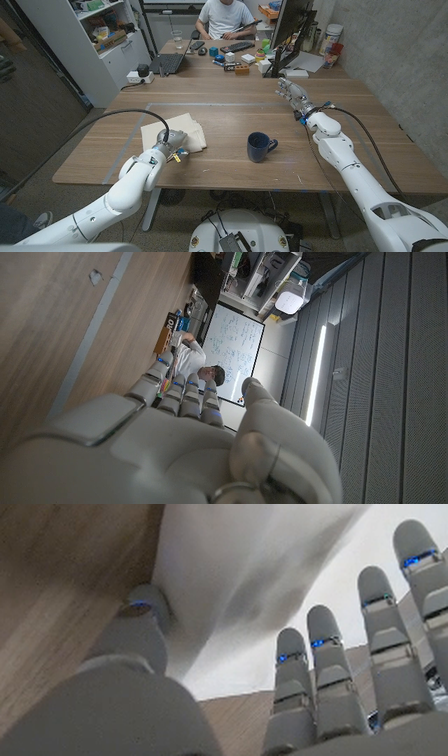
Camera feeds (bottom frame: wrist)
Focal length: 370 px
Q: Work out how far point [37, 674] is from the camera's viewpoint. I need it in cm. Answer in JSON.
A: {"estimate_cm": 15.7}
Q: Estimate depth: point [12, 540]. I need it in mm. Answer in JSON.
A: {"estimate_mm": 114}
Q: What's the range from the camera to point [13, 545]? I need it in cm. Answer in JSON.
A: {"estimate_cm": 11.5}
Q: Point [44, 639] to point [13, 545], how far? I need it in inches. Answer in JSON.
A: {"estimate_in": 1.6}
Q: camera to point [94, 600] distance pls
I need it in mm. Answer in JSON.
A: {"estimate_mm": 147}
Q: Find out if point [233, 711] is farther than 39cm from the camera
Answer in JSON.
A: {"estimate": false}
